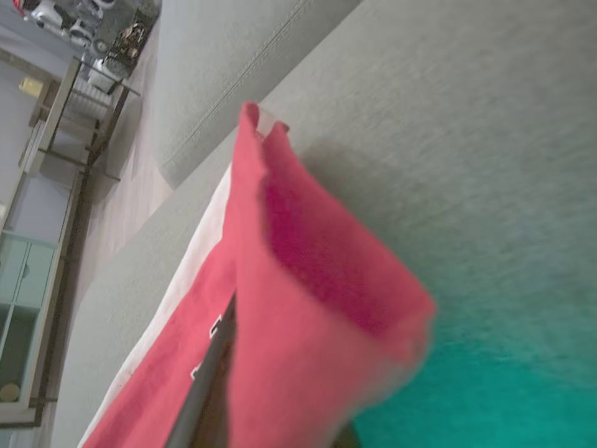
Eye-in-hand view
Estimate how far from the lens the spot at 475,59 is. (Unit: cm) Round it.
12 centimetres

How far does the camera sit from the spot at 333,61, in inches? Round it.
7 inches

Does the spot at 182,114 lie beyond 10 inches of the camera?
Yes

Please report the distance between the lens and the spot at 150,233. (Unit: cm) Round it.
30 centimetres

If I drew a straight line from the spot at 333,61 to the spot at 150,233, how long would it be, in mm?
230 millimetres

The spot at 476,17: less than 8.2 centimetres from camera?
No

